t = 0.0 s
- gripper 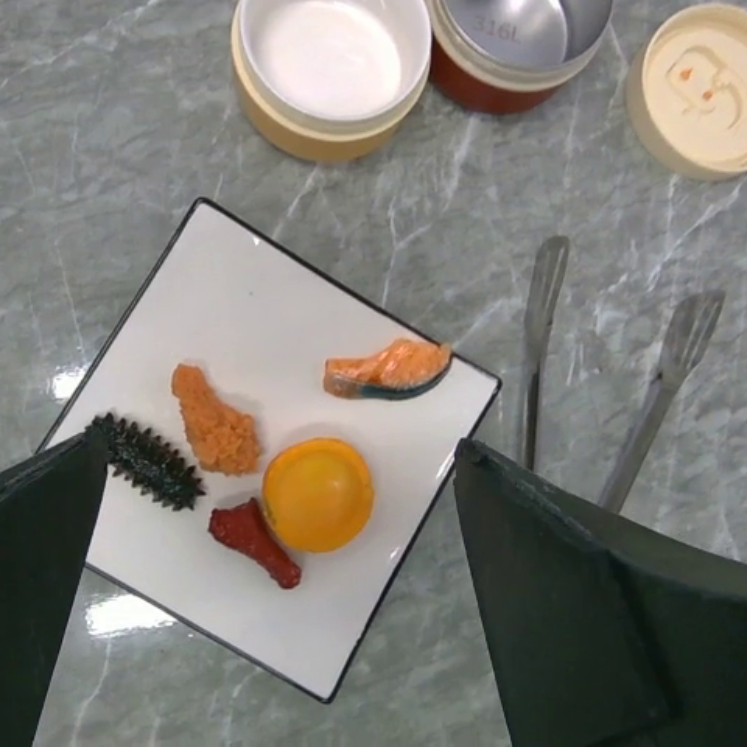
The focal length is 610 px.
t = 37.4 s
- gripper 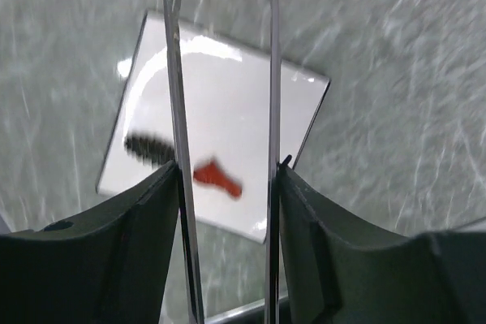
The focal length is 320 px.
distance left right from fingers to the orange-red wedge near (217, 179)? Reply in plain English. The left/right displacement of the orange-red wedge near (217, 179) relative to the tool tip is 0.025 meters to the left.
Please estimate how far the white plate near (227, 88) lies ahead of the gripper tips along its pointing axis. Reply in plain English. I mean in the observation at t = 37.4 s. Moving straight along its axis, the tool tip reaches the level of the white plate near (227, 88) after 0.188 meters.
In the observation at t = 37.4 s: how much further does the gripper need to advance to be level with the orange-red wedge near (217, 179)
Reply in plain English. The gripper's remaining advance to be level with the orange-red wedge near (217, 179) is 0.115 meters.
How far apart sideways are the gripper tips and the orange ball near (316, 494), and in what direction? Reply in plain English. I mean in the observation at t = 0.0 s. The horizontal offset in the image from the tool tip to the orange ball near (316, 494) is 0.012 meters to the right.
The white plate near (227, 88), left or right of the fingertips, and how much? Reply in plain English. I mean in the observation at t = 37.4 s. Measured sideways from the fingers, the position of the white plate near (227, 88) is 0.013 meters to the left.
